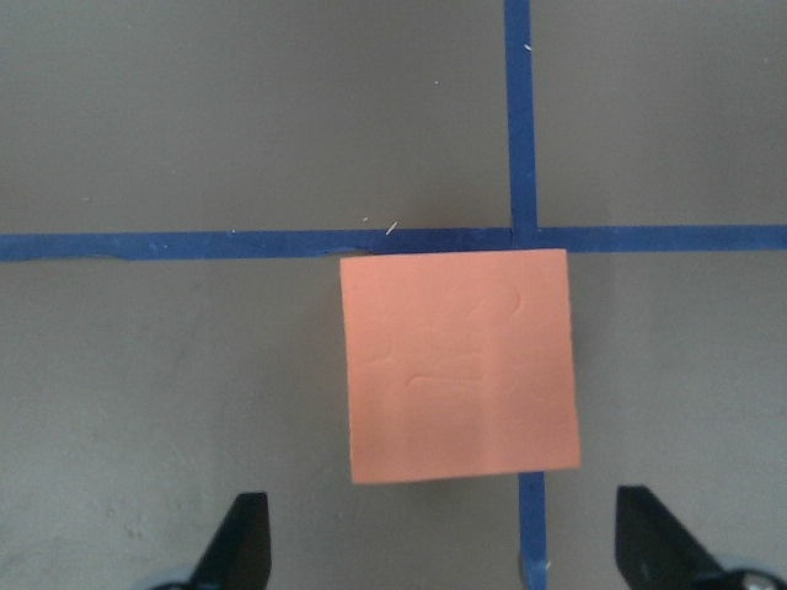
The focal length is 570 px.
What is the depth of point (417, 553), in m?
0.210
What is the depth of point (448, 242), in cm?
21.0
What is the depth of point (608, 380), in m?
0.215
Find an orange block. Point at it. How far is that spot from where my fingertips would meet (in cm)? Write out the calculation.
Where the fingertips would meet: pixel (438, 502), depth: about 16.0 cm
Orange block: pixel (460, 365), depth: about 15.0 cm
Ahead = object depth - fingertip depth = 15.0 - 16.0 = -1.0 cm
Right of the fingertips: about 0.5 cm
Down from the fingertips: about -4.0 cm
Straight-line distance = sqrt(ahead^2 + right^2 + down^2) = sqrt((-1.0)^2 + 0.5^2 + (-4.0)^2) = 4.2 cm
